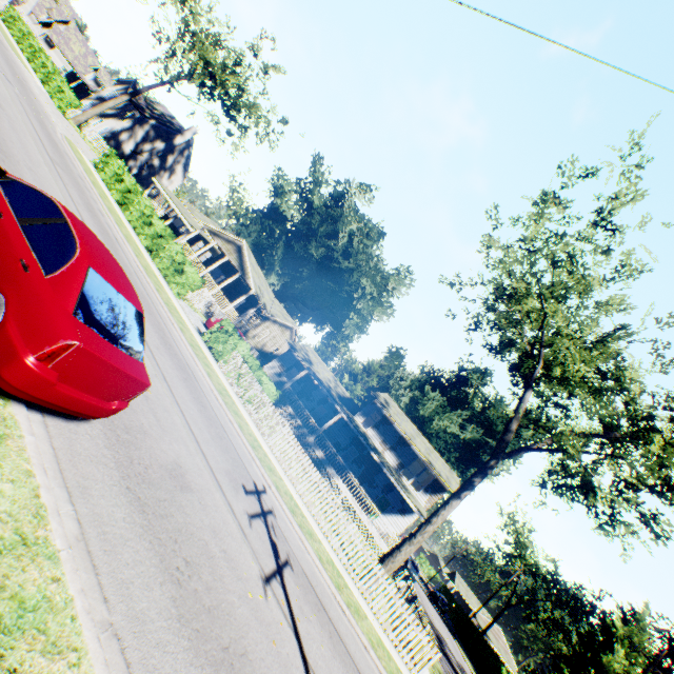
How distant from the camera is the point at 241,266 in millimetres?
32375

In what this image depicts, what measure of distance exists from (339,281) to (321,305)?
6554 millimetres

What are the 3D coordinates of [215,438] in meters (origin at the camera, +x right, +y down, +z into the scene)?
(-3.52, 2.94, 9.77)

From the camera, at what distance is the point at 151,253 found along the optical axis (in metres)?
21.7

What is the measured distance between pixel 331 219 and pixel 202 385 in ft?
190

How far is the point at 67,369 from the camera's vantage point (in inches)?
149

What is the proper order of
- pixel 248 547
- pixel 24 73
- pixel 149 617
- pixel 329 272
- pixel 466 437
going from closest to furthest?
1. pixel 149 617
2. pixel 248 547
3. pixel 24 73
4. pixel 466 437
5. pixel 329 272

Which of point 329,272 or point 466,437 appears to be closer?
point 466,437

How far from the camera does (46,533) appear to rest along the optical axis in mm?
3225

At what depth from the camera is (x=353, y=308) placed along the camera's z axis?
66.3 m

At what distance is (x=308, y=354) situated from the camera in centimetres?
3816

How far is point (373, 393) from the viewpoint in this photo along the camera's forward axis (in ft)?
107

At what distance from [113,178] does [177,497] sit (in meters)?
26.2

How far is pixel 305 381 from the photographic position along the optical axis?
115ft

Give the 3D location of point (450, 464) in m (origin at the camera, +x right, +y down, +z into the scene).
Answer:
(14.88, 16.81, 44.28)

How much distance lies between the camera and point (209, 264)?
3775 cm

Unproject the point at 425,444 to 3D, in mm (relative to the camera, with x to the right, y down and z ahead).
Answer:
(9028, 10951, 34188)

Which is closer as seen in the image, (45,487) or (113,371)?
(45,487)

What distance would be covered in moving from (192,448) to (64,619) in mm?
5099

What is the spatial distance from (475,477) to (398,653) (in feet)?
24.0

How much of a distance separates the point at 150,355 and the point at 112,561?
650 cm

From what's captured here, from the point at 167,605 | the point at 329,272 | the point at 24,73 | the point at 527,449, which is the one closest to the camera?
the point at 167,605

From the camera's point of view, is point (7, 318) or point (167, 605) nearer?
point (7, 318)
